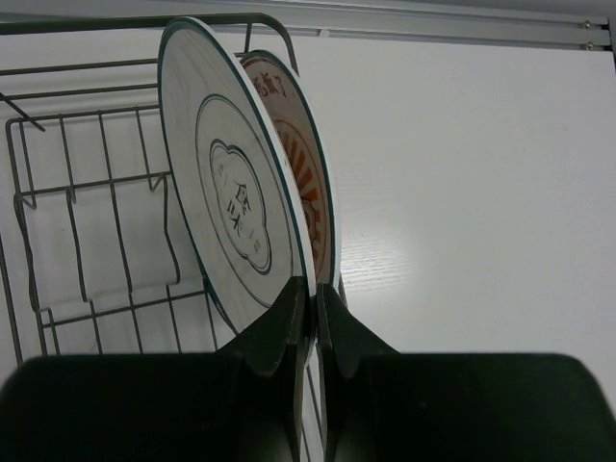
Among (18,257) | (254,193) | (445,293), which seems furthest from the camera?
(445,293)

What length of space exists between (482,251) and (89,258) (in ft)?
1.306

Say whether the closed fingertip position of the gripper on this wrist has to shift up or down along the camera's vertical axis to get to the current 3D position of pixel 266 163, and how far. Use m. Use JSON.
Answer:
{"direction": "up", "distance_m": 0.051}

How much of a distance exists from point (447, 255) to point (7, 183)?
42.4 centimetres

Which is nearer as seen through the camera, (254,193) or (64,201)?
(254,193)

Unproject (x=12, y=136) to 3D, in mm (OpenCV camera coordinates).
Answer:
(-262, -86, 325)

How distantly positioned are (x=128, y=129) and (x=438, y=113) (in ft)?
1.061

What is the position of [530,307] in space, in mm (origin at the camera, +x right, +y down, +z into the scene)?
(248, 83, 432)

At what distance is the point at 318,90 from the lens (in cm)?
39.4

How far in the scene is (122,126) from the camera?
34.4 centimetres

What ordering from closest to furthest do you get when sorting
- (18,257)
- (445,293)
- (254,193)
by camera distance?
(254,193) → (18,257) → (445,293)

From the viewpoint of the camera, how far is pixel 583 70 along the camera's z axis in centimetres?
48.0

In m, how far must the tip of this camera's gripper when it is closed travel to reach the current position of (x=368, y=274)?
0.248

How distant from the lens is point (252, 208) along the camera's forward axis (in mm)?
182

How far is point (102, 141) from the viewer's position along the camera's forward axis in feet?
1.114

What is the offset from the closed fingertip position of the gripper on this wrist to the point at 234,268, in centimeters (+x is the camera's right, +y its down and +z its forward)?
(-4.5, -0.2, 7.4)

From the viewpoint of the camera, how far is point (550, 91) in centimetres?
46.5

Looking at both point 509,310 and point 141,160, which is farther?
point 509,310

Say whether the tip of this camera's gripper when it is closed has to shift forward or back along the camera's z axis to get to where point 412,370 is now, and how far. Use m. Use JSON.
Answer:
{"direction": "back", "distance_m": 0.115}

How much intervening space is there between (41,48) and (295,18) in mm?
240

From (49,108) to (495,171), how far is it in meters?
0.459

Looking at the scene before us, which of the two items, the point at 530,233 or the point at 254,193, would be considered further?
the point at 530,233

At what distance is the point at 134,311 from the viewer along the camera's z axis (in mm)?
334

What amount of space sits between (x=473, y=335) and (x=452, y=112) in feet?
0.824

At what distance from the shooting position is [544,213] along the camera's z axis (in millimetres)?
447

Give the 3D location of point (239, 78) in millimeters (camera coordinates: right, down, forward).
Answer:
(-29, -61, 146)

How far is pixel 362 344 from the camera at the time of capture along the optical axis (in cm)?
8.6
